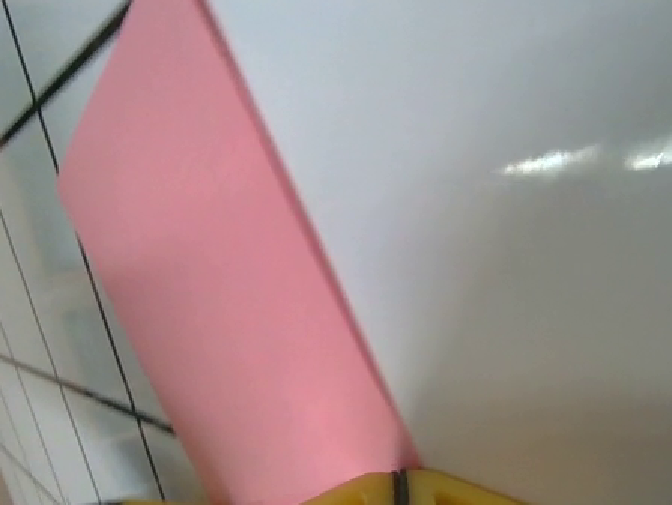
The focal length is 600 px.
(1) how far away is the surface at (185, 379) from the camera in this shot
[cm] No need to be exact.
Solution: 15 centimetres
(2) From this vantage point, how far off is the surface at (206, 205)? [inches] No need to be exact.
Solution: 5 inches
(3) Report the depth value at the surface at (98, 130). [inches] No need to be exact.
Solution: 6 inches
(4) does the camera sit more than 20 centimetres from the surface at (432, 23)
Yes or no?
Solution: No
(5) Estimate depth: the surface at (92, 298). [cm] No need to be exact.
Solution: 20 centimetres
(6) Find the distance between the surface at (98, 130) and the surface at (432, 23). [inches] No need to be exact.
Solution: 4 inches
